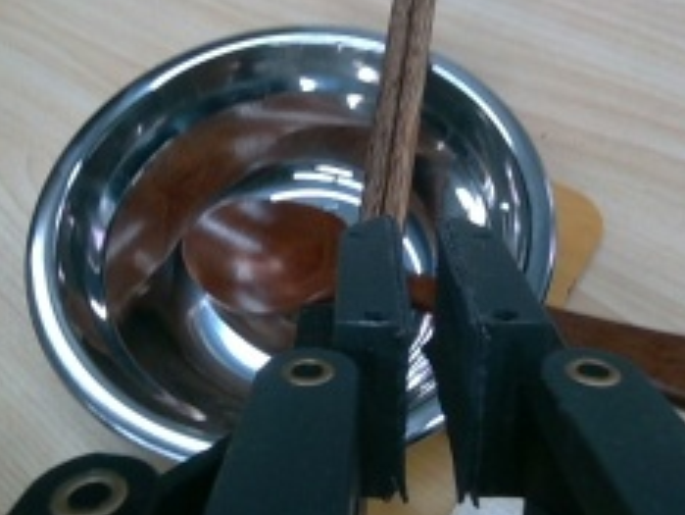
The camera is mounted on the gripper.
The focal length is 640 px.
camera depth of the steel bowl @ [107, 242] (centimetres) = 18
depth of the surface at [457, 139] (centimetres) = 19
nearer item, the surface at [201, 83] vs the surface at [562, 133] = surface at [201, 83]
